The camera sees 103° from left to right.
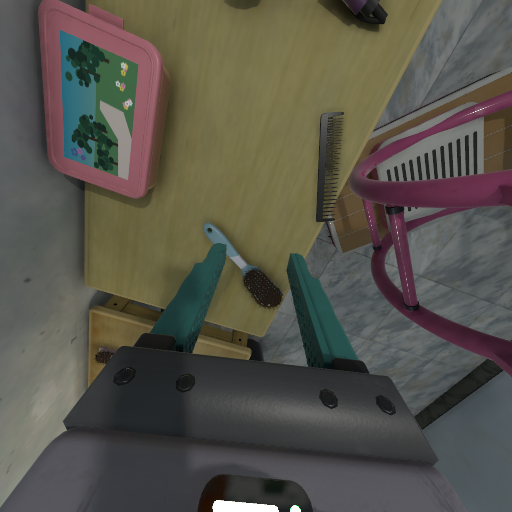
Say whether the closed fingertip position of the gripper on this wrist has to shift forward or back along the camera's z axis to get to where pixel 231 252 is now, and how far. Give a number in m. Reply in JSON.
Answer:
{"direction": "forward", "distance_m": 0.242}

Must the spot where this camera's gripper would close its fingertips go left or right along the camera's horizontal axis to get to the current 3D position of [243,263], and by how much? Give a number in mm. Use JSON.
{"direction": "left", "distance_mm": 27}

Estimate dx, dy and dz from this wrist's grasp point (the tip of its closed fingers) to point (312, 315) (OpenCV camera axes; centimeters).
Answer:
(2.6, 2.7, -7.0)

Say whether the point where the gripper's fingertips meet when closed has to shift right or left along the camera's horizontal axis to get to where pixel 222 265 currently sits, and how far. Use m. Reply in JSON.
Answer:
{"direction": "left", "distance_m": 0.026}

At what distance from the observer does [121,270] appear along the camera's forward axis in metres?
0.449

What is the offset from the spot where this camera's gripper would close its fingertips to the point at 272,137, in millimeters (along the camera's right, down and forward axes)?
(26, -197, 166)

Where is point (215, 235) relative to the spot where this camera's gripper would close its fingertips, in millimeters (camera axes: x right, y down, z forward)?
(-80, -41, 227)

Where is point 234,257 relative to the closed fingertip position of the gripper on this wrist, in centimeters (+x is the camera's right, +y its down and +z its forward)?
(-4.5, 0.2, 24.6)

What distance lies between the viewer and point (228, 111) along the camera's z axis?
1.052 feet

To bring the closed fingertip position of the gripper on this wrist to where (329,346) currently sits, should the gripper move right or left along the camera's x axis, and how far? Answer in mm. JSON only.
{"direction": "right", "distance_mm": 28}

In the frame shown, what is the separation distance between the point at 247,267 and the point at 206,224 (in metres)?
0.120

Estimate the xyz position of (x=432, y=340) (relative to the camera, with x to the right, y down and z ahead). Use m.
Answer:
(1.345, 0.644, 1.543)

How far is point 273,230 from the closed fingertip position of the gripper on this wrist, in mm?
242

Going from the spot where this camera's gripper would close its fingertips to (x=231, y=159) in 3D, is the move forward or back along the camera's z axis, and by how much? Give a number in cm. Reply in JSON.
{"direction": "forward", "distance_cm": 18.2}

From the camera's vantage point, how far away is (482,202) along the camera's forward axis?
28.8 cm

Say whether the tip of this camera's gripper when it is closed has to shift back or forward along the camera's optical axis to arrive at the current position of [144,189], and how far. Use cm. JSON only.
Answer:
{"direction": "forward", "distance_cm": 14.8}

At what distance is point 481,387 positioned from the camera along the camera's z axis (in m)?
1.598

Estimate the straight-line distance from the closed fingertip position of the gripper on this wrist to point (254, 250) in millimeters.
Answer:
254
